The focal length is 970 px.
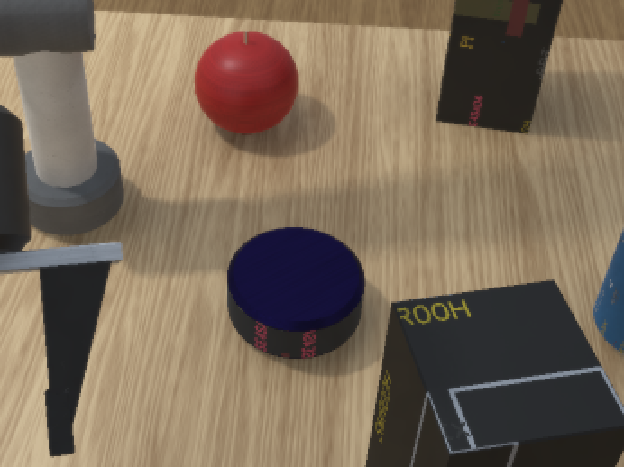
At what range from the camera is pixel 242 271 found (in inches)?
23.60

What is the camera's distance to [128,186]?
0.697m

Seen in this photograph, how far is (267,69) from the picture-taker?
69.4cm

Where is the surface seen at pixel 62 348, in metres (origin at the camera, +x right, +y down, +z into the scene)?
(-0.075, 0.035, 0.286)

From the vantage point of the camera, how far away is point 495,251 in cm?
67.0

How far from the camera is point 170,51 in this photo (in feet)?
2.671

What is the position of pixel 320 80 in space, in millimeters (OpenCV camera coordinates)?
(7, -126, 794)

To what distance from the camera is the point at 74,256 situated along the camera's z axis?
0.292m

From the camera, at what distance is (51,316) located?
0.285m

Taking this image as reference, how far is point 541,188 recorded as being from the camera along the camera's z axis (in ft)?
2.348

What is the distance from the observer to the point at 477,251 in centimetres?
66.9

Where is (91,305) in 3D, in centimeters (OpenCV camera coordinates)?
(-6.7, 2.2, 28.9)
